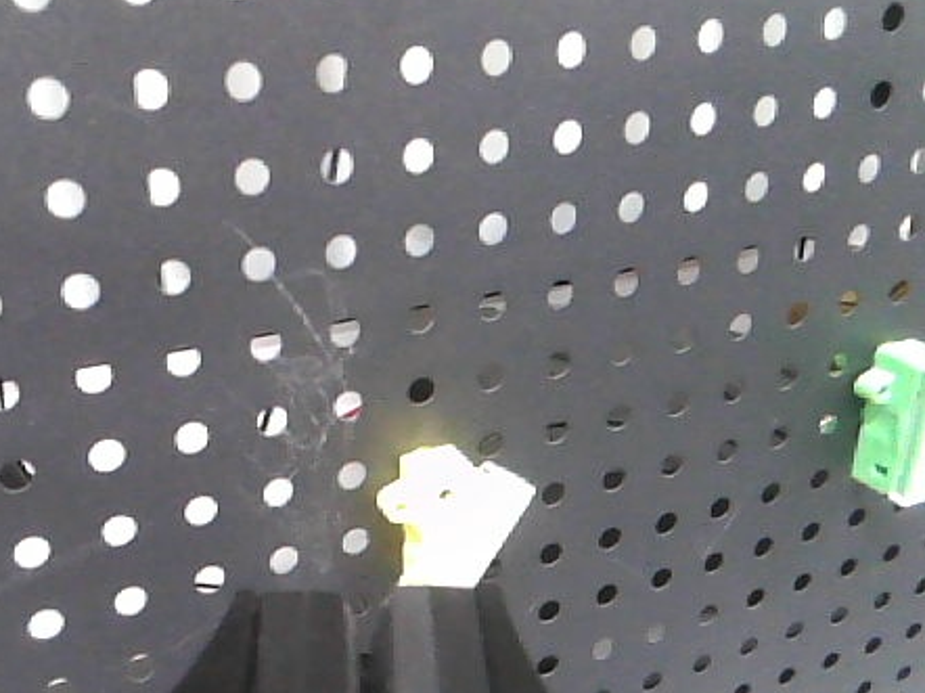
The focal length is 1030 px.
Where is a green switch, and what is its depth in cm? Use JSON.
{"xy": [913, 390], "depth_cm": 24.4}
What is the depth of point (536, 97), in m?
0.20
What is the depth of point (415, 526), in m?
0.21
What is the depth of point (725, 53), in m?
0.21
